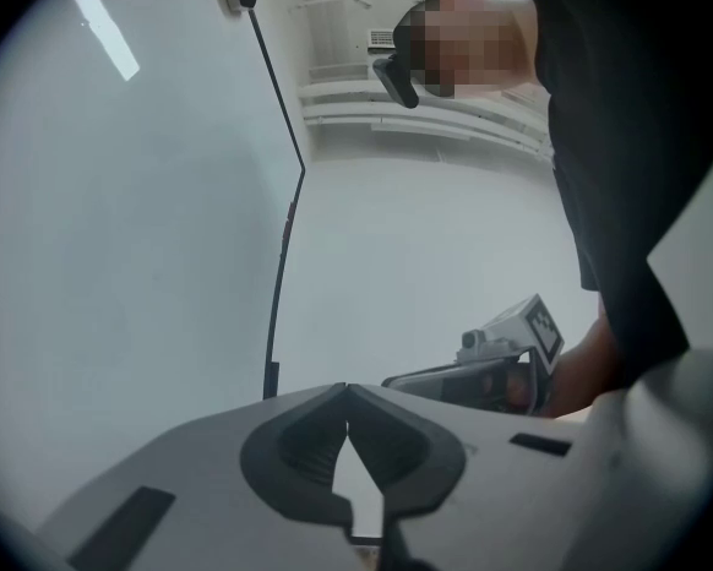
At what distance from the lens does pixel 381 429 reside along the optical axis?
0.072 m

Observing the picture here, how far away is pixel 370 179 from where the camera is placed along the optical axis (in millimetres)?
1301

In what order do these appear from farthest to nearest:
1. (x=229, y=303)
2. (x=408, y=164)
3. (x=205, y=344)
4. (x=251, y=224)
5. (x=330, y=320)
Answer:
(x=408, y=164)
(x=330, y=320)
(x=251, y=224)
(x=229, y=303)
(x=205, y=344)

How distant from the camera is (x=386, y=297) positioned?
96.2 centimetres

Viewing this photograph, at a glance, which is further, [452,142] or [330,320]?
[452,142]

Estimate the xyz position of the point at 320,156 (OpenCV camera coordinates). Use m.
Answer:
(-0.311, -1.165, 1.453)

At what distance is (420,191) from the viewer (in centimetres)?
124.0

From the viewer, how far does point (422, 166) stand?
135.9 cm

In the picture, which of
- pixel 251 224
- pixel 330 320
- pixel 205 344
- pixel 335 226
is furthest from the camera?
pixel 335 226

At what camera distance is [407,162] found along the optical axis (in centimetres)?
138.0

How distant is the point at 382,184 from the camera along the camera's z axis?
1274 mm

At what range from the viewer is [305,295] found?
97.6 cm

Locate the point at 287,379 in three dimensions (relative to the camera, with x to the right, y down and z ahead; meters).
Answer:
(-0.342, 0.468, 0.820)

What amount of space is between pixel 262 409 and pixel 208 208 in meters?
0.261

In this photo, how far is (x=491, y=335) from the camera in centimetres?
17.6

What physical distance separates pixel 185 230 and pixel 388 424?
267mm

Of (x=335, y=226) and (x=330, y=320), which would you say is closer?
(x=330, y=320)

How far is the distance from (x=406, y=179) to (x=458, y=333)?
1.146m

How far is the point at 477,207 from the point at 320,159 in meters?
1.329

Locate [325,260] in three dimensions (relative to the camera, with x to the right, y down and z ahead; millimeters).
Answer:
(-180, -146, 1052)

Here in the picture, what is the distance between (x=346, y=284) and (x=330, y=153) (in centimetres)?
128.6

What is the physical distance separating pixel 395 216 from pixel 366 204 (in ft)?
0.698

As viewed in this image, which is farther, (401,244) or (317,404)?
(401,244)
